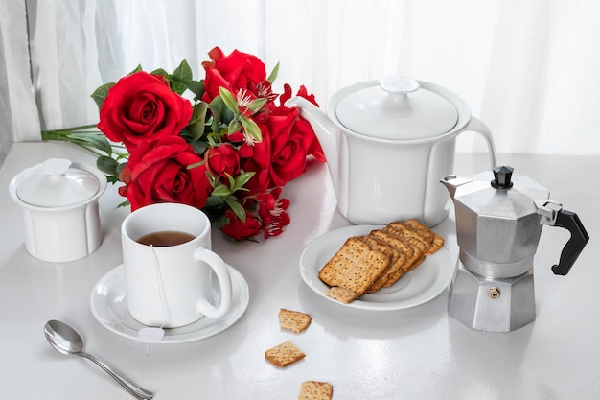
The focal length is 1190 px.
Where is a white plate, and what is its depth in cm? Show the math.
Location: (130, 326)
Opposite edges: (90, 305), (242, 313)
Size in the image = sqrt((242 - 90)^2 + (313 - 305)^2) = 152 px
Actual size: about 15.0 cm
Depth = focal length * actual size / size in the image = 1190 * 15.0 / 152 = 117.4 cm
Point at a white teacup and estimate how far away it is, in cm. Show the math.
Location: (172, 268)
Opposite edges: (152, 204), (189, 322)
Size in the image = sqrt((189 - 152)^2 + (322 - 204)^2) = 124 px
Actual size: about 11.9 cm
Depth = focal length * actual size / size in the image = 1190 * 11.9 / 124 = 114.2 cm
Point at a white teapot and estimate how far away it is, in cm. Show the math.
Location: (391, 147)
Opposite edges: (286, 105), (495, 156)
Size in the image = sqrt((495 - 286)^2 + (156 - 105)^2) = 215 px
Actual size: about 23.3 cm
Depth = focal length * actual size / size in the image = 1190 * 23.3 / 215 = 129.0 cm
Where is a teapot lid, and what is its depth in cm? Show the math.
Location: (397, 110)
Opposite edges: (335, 107), (457, 113)
Size in the image = sqrt((457 - 335)^2 + (113 - 107)^2) = 122 px
Actual size: about 13.1 cm
Depth = focal length * actual size / size in the image = 1190 * 13.1 / 122 = 127.8 cm
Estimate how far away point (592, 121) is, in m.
1.56
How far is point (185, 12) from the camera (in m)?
1.54
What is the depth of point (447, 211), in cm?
135.1
